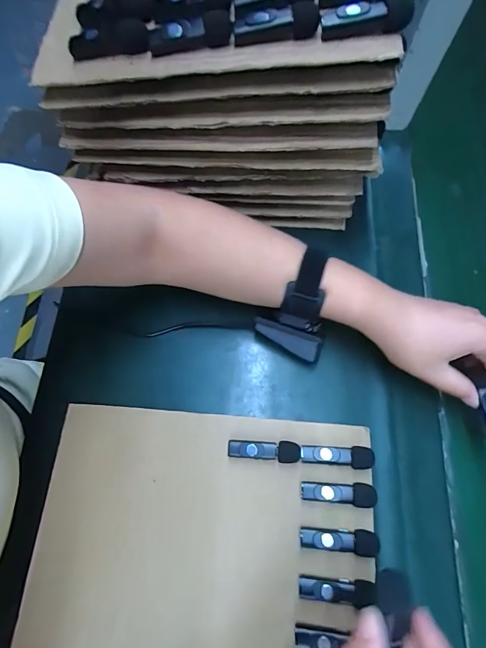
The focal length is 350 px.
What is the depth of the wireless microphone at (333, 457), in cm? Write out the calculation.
Edge pixels: (300, 457), (374, 458)
True size across the view ≈ 6.9 cm
Size in pixels = √((374 - 300)² + (458 - 457)²) = 74 px
Distance from the camera = focal length × true size / size in pixels = 350 × 6.9 / 74 = 32.6 cm
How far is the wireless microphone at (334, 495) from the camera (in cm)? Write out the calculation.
Edge pixels: (301, 490), (377, 496)
True size across the view ≈ 6.9 cm
Size in pixels = √((377 - 301)² + (496 - 490)²) = 76 px
Distance from the camera = focal length × true size / size in pixels = 350 × 6.9 / 76 = 31.8 cm
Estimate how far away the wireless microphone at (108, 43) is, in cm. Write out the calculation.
Edge pixels: (68, 44), (148, 35)
True size across the view ≈ 6.4 cm
Size in pixels = √((148 - 68)² + (44 - 35)²) = 81 px
Distance from the camera = focal length × true size / size in pixels = 350 × 6.4 / 81 = 27.7 cm
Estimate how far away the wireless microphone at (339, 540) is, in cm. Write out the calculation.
Edge pixels: (299, 537), (379, 544)
True size across the view ≈ 6.9 cm
Size in pixels = √((379 - 299)² + (544 - 537)²) = 80 px
Distance from the camera = focal length × true size / size in pixels = 350 × 6.9 / 80 = 30.2 cm
